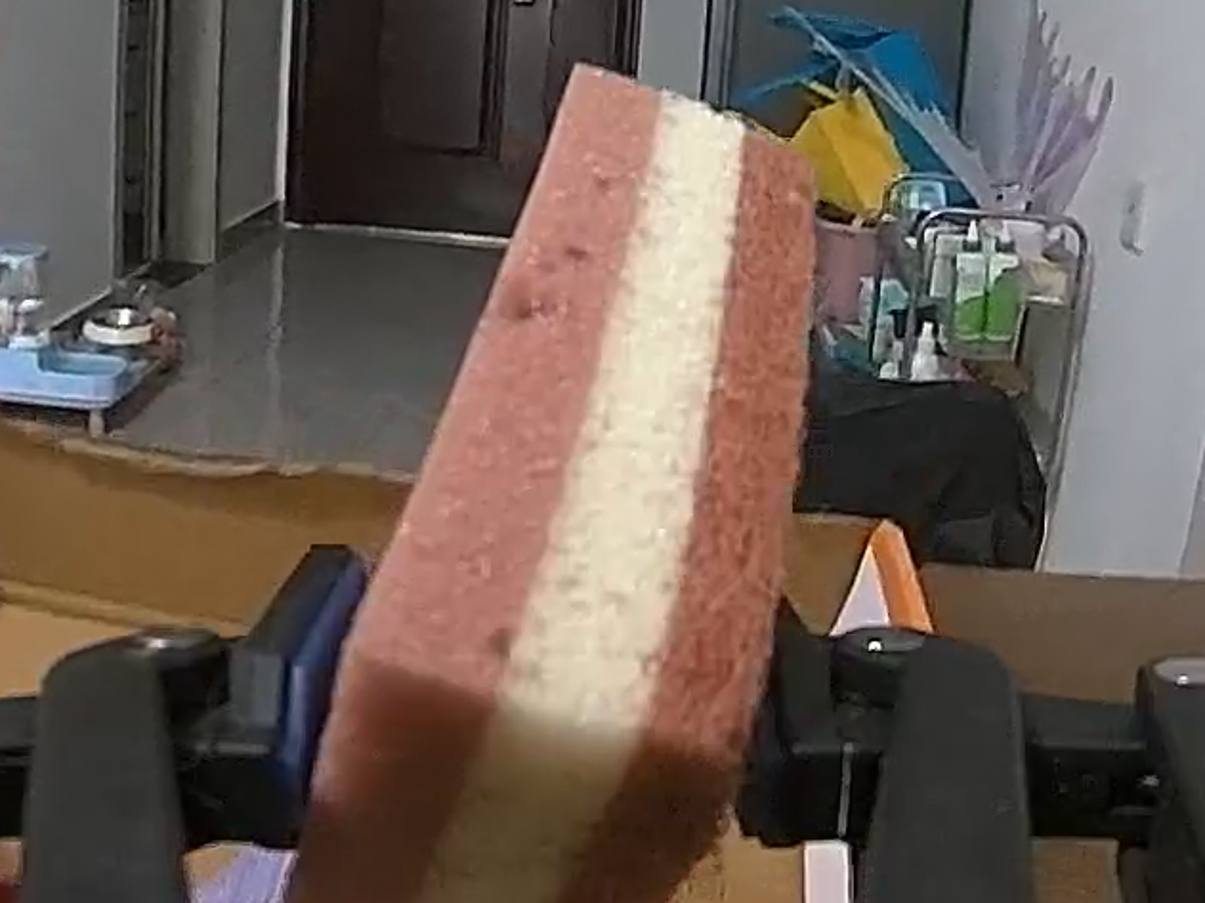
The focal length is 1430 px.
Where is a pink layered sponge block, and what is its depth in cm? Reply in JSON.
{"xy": [562, 627], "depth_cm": 9.6}
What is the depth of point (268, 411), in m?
3.121
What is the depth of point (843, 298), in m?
2.538
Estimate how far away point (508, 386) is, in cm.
11.4
